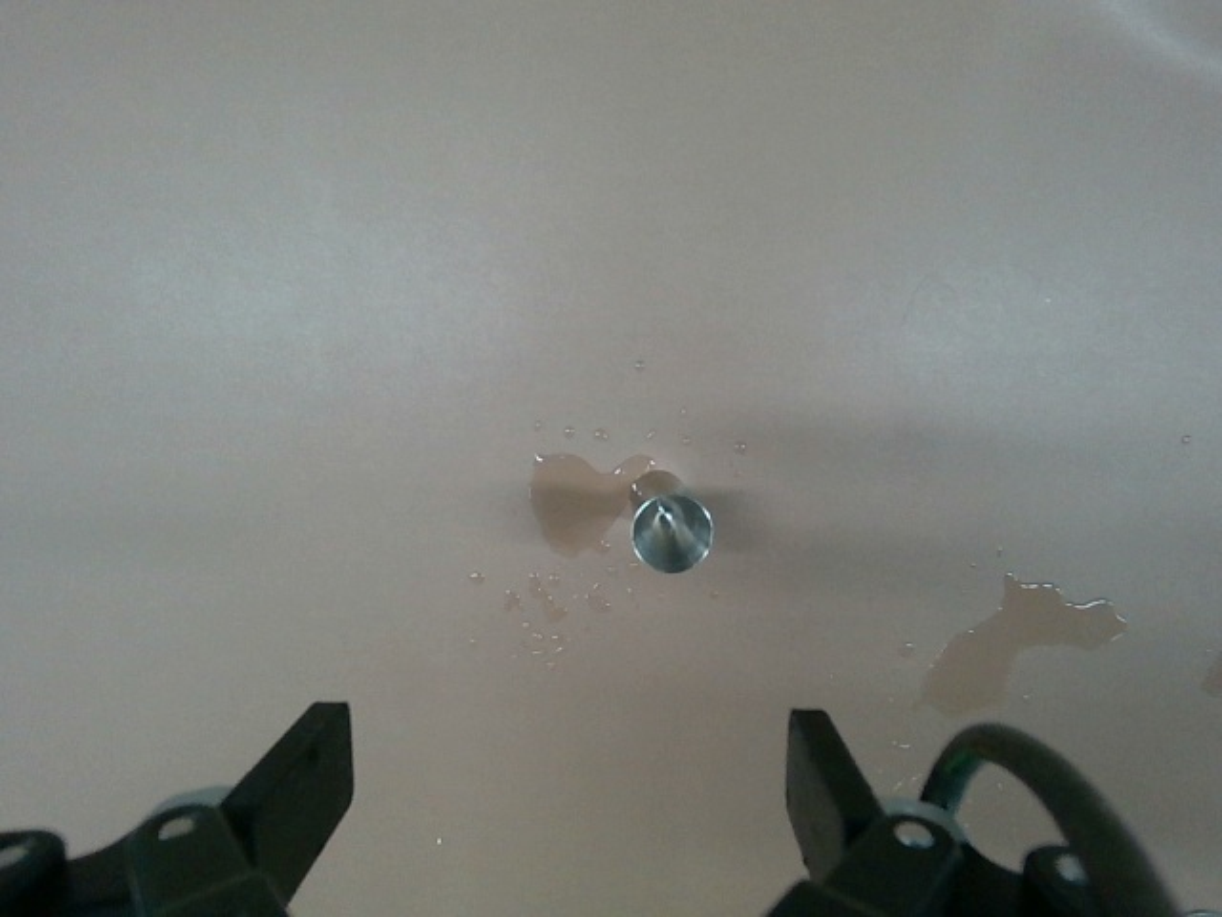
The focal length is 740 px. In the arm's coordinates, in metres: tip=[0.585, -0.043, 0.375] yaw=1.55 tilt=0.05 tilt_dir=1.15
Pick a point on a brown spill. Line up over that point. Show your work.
Brown spill: pixel (579, 501)
Going straight down, the gripper lands at: (579, 496)
Error right in the image ≈ 0.000 m
Error up in the image ≈ -0.004 m
Image right, in the arm's axes = (cos(yaw), sin(yaw)) = (cos(1.55), sin(1.55)) = (0.021, 1.000)
Image up, in the arm's axes = (-sin(yaw), cos(yaw)) = (-1.000, 0.021)
Move = error right * image right + error up * image up = 0.000 * (0.021, 1.000) + (-0.004) * (-1.000, 0.021) = (0.004, 0.000) m
New position = tip + move = (0.585, -0.043) + (0.004, 0.000) = (0.589, -0.043) m
Length of the move = sqrt(0.004^2 + 0.000^2) = 0.004 m
Lined up already (within 0.02 m)? 0.004 < 0.02, so yes
